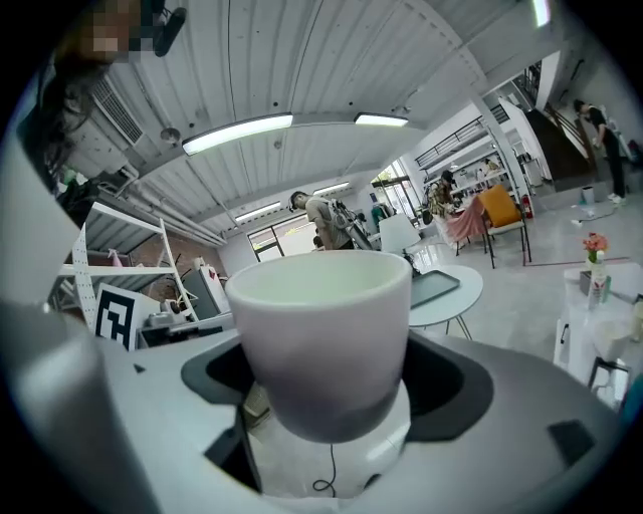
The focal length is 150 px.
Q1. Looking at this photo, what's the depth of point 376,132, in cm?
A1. 264.5

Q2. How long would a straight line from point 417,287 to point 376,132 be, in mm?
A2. 3521

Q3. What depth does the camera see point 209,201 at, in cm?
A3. 262.3

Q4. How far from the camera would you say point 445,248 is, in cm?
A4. 263.9

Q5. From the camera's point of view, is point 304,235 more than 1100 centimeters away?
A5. no

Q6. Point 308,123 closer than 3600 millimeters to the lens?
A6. yes

